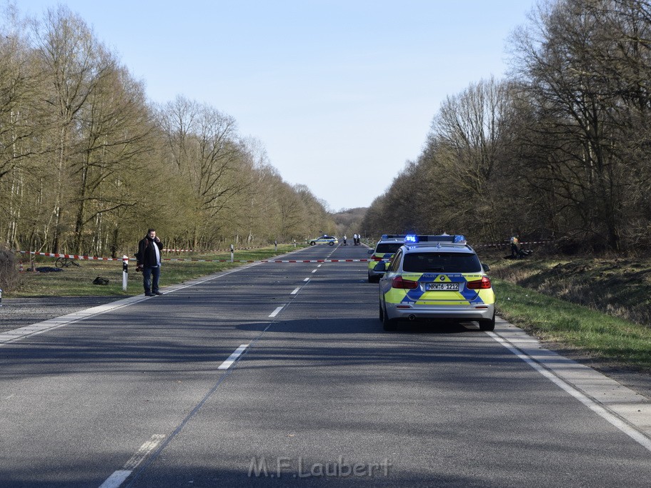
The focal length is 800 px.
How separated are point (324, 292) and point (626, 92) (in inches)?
605

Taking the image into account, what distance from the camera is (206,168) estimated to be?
2777 inches

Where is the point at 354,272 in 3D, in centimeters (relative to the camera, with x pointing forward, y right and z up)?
(3704, 136, -133)

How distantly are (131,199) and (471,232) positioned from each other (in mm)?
27977

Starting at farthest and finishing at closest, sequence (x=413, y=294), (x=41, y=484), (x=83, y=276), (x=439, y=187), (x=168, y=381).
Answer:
(x=439, y=187) > (x=83, y=276) > (x=413, y=294) > (x=168, y=381) > (x=41, y=484)

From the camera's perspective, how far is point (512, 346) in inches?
485

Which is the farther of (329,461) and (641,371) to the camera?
(641,371)

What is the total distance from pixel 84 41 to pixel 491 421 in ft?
136

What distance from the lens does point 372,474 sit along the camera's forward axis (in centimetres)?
552

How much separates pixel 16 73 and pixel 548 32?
2349 cm

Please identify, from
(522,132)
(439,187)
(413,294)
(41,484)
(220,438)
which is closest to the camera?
(41,484)

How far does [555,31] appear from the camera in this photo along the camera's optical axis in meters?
35.3

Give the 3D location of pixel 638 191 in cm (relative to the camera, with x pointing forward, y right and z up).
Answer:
(2376, 929, 157)

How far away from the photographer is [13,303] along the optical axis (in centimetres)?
2022

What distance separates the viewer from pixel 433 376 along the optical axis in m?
9.60

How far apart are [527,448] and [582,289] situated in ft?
77.1

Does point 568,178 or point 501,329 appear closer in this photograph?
point 501,329

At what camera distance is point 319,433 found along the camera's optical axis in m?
6.69

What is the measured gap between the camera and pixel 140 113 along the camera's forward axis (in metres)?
46.3

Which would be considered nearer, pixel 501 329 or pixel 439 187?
pixel 501 329

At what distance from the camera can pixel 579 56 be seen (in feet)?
108

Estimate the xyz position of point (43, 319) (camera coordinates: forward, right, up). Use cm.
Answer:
(1624, -576, -155)

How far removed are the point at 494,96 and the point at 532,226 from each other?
22.7 m
